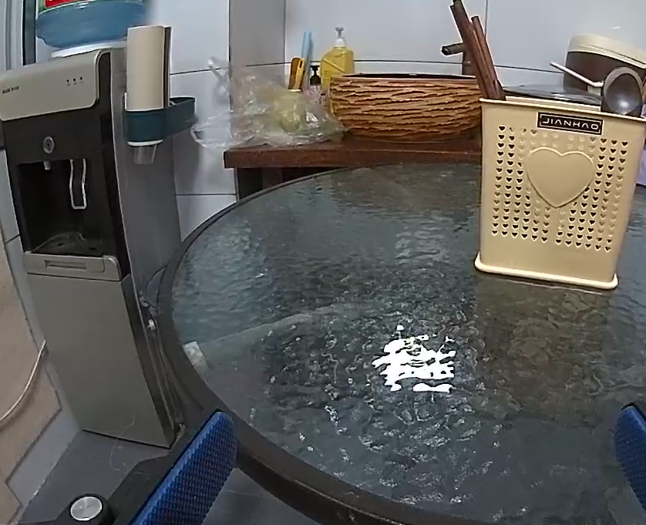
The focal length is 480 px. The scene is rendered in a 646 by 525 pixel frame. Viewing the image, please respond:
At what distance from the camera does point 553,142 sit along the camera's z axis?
0.338m

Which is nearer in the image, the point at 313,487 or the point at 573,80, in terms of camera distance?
the point at 313,487

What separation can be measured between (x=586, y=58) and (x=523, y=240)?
908 millimetres

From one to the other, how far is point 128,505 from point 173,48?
3.703 ft

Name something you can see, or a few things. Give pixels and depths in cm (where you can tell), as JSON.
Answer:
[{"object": "cream perforated utensil holder", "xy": [557, 199], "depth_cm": 35.4}, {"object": "water dispenser", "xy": [82, 186]}, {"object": "wooden side table", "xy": [351, 151], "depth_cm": 96.0}, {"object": "round glass table", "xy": [351, 432]}]

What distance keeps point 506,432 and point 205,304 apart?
10.43 inches

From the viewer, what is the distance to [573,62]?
1.041 metres

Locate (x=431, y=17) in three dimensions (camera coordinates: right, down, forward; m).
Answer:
(0.282, -0.714, 1.215)

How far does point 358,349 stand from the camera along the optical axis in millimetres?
322

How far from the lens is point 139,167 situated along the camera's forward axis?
959mm

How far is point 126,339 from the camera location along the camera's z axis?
999 millimetres

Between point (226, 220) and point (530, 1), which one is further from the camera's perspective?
point (530, 1)

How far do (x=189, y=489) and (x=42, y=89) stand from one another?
98.6cm

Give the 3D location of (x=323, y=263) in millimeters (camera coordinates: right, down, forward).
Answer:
(0, 1, 459)

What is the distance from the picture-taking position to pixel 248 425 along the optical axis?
257 mm

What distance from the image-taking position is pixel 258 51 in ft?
3.762

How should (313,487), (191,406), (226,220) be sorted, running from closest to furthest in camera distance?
(313,487)
(191,406)
(226,220)

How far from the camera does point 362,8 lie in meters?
1.245
